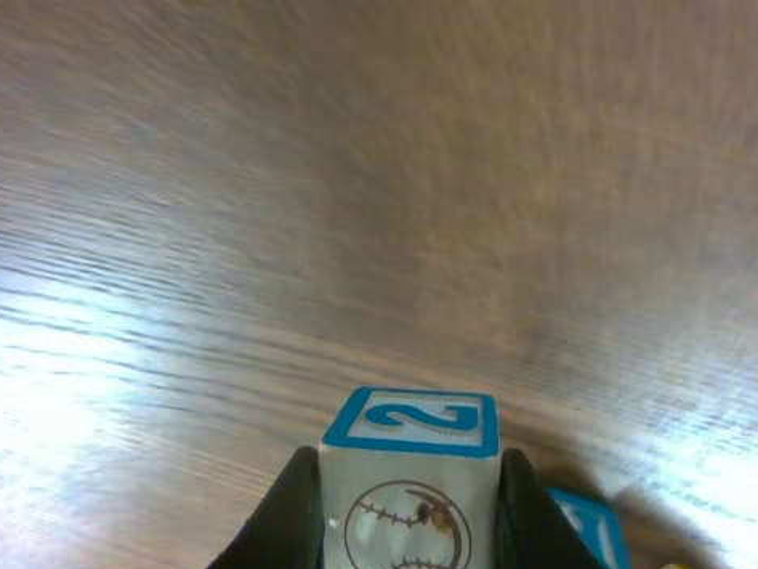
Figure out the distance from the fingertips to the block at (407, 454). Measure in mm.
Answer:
14 millimeters
